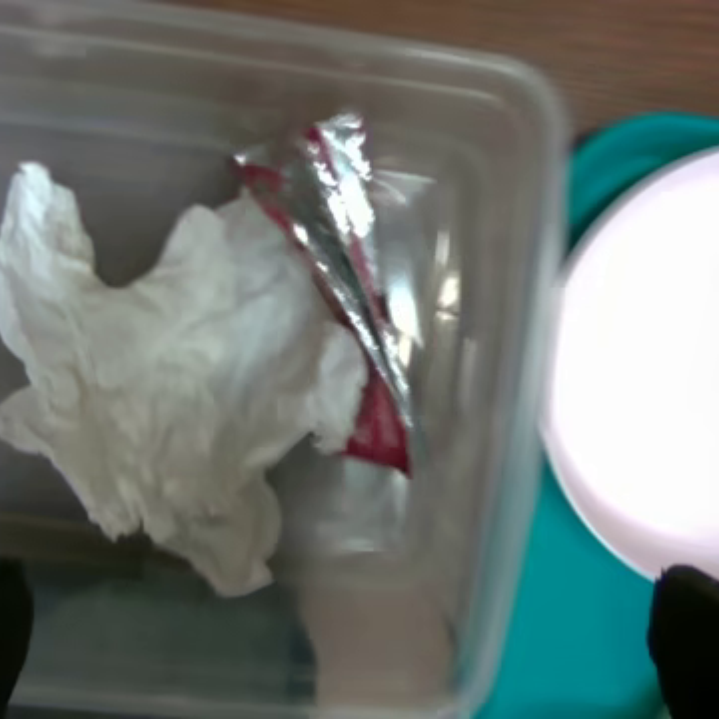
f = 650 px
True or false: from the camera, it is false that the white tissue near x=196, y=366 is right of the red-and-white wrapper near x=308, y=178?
True
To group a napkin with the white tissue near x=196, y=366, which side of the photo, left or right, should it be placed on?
Left
